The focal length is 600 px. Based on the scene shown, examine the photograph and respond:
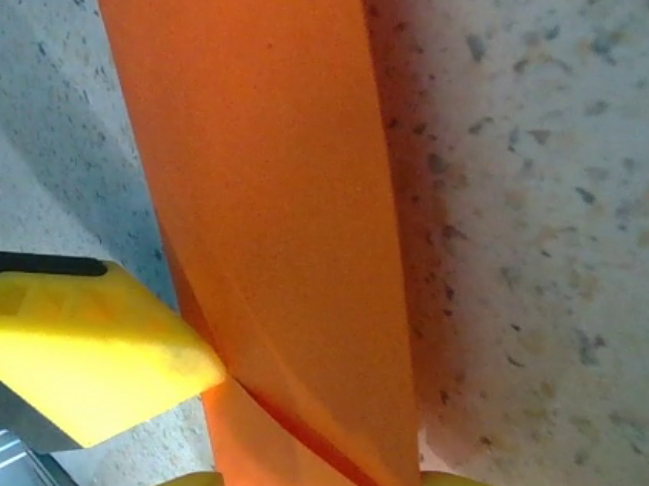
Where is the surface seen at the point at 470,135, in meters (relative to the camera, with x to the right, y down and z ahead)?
(0.018, -0.013, 0.076)

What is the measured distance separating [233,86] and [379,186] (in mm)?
36

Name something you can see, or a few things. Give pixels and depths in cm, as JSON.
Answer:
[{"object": "long folded strip", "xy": [261, 181], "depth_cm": 10.5}]

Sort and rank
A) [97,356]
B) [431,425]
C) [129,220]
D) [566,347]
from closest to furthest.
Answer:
[566,347], [431,425], [97,356], [129,220]

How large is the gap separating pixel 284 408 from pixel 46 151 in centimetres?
14.6

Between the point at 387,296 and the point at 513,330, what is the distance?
1.9 cm

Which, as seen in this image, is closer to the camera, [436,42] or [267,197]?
[436,42]

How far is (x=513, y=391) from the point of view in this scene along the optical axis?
0.084 metres

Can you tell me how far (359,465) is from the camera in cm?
10.5

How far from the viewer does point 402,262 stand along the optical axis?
0.302 ft

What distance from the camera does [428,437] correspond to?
10.1 centimetres

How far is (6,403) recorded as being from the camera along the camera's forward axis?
5.97 inches

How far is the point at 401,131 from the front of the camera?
0.084 m

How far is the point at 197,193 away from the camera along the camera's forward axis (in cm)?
12.7

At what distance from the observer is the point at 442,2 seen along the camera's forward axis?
7.3 centimetres

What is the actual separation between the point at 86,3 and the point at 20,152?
11.8cm

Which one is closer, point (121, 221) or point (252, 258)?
point (252, 258)

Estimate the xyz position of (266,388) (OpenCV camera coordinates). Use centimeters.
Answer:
(-1.2, 3.1, 12.5)
